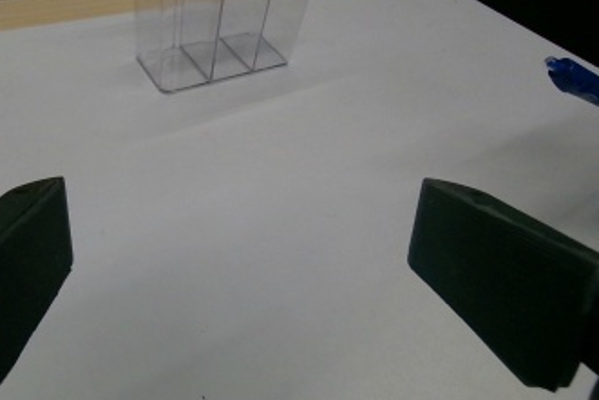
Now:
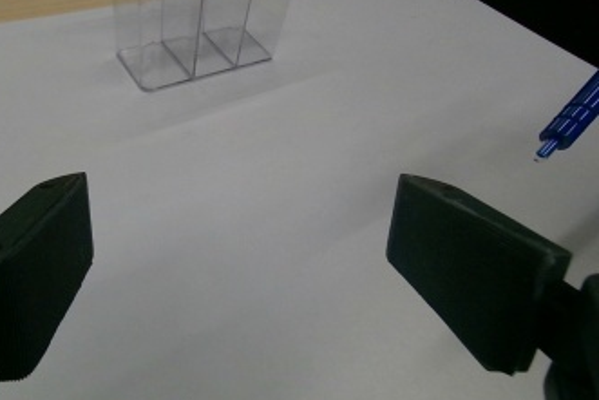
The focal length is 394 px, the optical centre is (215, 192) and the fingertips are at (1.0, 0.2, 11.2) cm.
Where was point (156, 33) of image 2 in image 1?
[176, 38]
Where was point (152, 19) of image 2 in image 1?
[173, 24]
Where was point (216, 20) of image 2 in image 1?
[233, 26]
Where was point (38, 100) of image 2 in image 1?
[59, 100]
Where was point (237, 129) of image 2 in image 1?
[254, 130]
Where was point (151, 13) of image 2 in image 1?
[171, 19]
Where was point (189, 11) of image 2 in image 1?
[208, 17]
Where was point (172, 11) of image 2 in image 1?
[192, 17]
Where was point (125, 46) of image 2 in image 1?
[146, 50]
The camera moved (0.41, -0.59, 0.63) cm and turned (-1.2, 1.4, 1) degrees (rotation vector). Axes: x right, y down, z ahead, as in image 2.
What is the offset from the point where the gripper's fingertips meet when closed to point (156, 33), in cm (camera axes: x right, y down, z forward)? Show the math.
Same point in image 1: (176, 38)
Lens distortion: small
Corrected for the turn = (176, 38) rotated by (1.2, -1.4, -1) degrees = (163, 29)
Disparity in x = 163 − 156 = 7 px, too small to triangulate
Depth ≈ 26.8 cm
Right of the camera = (x − centre x) × depth / focal length = (156 − 215) × 26.8 / 394 = -4.0 cm
Down from the camera = (y − centre y) × depth / focal length = (33 − 192) × 26.8 / 394 = -10.8 cm
Offset = (right, down, depth) − fingertips = (-4.0, -10.8, 26.8) − (1.0, 0.2, 11.2) = (-5.0, -11.0, 15.6) cm
If I closed now, would that point be between the fingertips? no
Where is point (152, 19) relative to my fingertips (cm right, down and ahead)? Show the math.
Same point in image 1: (173, 24)
Lens distortion: small
Corrected for the turn = (173, 24) rotated by (1.2, -1.4, -1) degrees = (160, 14)
Disparity in x = 160 − 152 = 8 px, too small to triangulate
Depth ≈ 25.8 cm
Right of the camera = (x − centre x) × depth / focal length = (152 − 215) × 25.8 / 394 = -4.1 cm
Down from the camera = (y − centre y) × depth / focal length = (19 − 192) × 25.8 / 394 = -11.3 cm
Offset = (right, down, depth) − fingertips = (-4.1, -11.3, 25.8) − (1.0, 0.2, 11.2) = (-5.1, -11.5, 14.6) cm
If I closed now, would that point be between the fingertips? no
